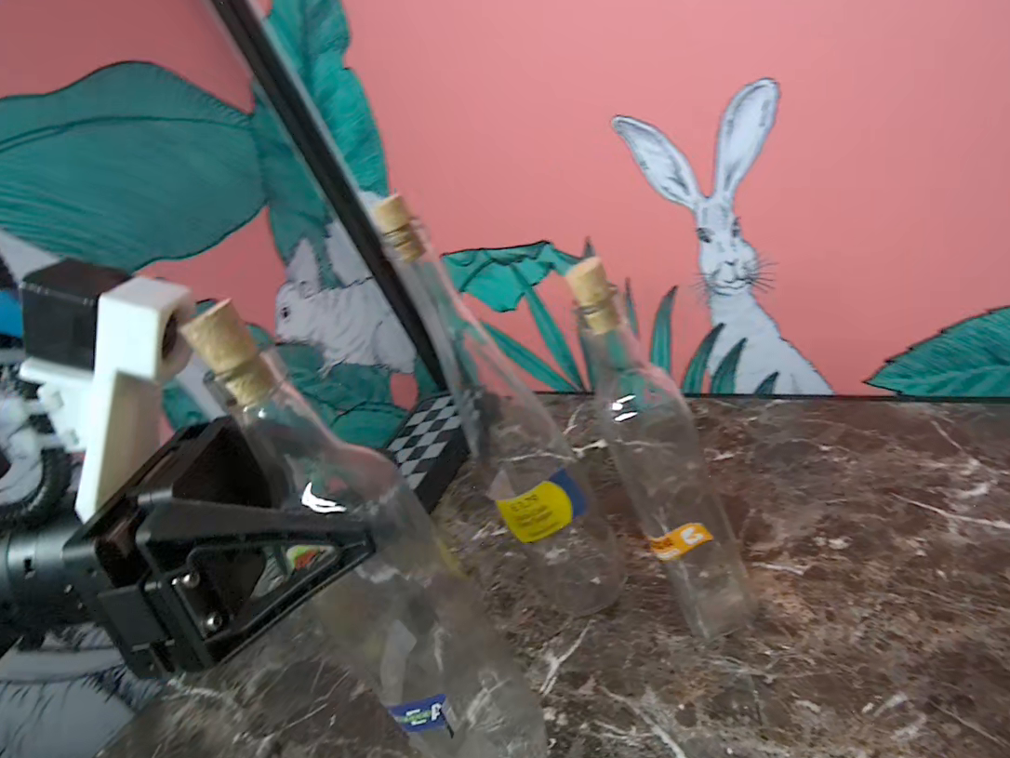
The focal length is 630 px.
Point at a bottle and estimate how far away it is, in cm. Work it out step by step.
Location: (643, 412)
Endpoints: (616, 464), (696, 428)
Span in the image = √((696 - 616)² + (464 - 428)²) = 88 px
True span ≈ 5.3 cm
Depth = focal length · true span / span in the image = 630 · 5.3 / 88 = 37.9 cm
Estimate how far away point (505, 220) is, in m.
0.770
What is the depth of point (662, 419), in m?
0.369
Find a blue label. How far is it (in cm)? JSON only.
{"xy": [419, 714], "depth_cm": 31.2}
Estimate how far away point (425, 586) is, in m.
0.293
